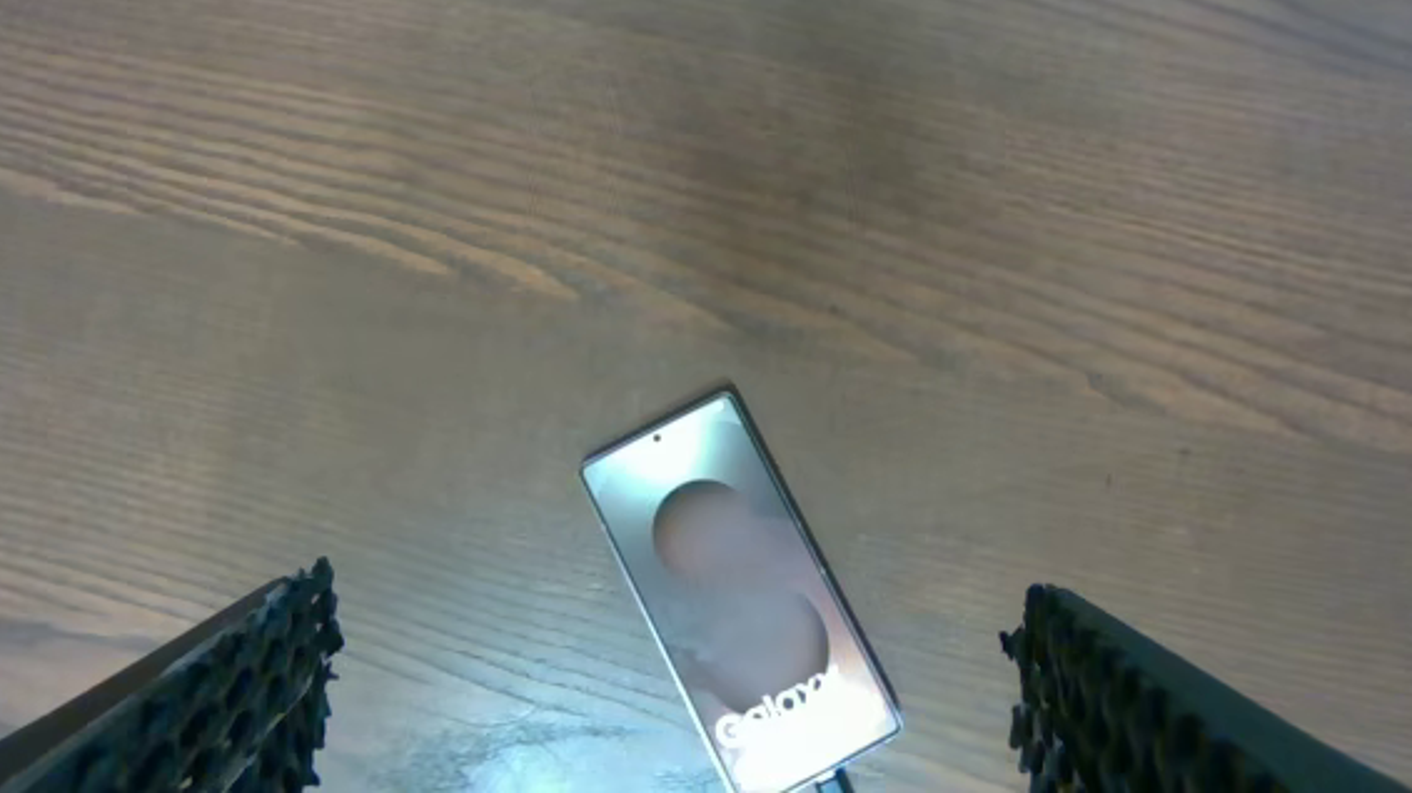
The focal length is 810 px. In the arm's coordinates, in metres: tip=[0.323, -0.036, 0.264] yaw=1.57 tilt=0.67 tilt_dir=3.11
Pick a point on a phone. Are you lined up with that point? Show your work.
Phone: pixel (782, 684)
Spot straight below the gripper: (673, 548)
Gap right in the picture: about 0.048 m
Gap up in the picture: about -0.057 m
Picture right, in the arm's axes = (cos(yaw), sin(yaw)) = (cos(1.57), sin(1.57)) = (0.001, 1.000)
Picture up, in the arm's axes = (-sin(yaw), cos(yaw)) = (-1.000, 0.001)
Move = gap right * picture right + gap up * picture up = 0.048 * (0.001, 1.000) + (-0.057) * (-1.000, 0.001) = (0.057, 0.048) m
New position = tip + move = (0.323, -0.036) + (0.057, 0.048) = (0.380, 0.012) m
Length of the move = sqrt(0.057^2 + 0.048^2) = 0.075 m
Lined up (within 0.02 m)? 0.075 >= 0.02, so no
